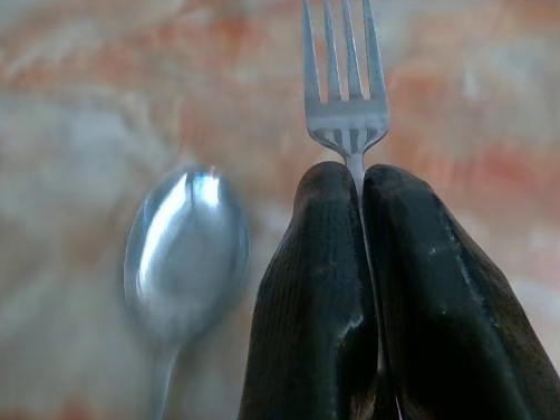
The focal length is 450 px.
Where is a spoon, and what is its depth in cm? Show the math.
Pixel: (185, 260)
Endpoints: (125, 294), (239, 294)
Span in pixels = 239 - 125 = 114 px
True span ≈ 3.9 cm
Depth = focal length · true span / span in pixels = 450 · 3.9 / 114 = 15.4 cm
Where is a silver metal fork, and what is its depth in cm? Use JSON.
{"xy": [349, 123], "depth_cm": 12.3}
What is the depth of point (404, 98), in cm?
23.7
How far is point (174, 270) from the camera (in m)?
0.149
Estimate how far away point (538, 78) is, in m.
0.260
